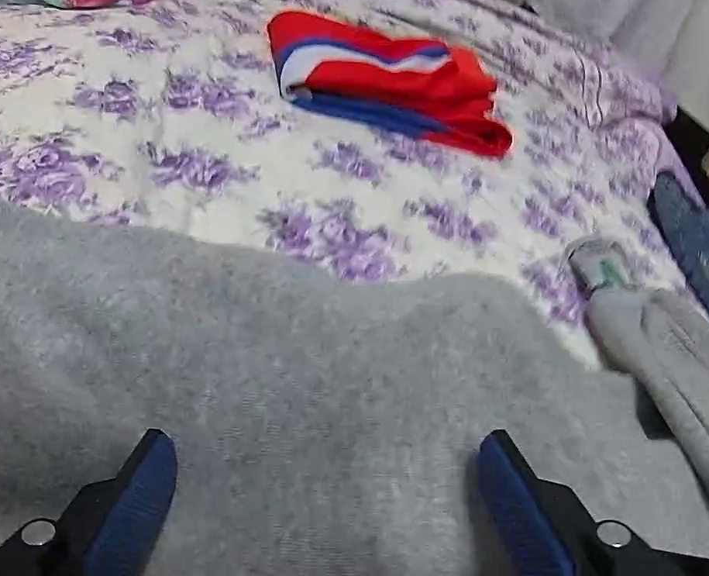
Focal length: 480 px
> Which is the more distant of pixel (x=534, y=32) and pixel (x=413, y=543)?
1) pixel (x=534, y=32)
2) pixel (x=413, y=543)
1
> What's the range from the camera to pixel (x=358, y=229)?
1) 71.5 centimeters
2) 24.7 centimeters
3) 42.0 centimeters
4) 14.5 centimeters
2
> Find the depth of pixel (x=287, y=535).
1) 6.1 centimeters
2) 10.4 centimeters
2
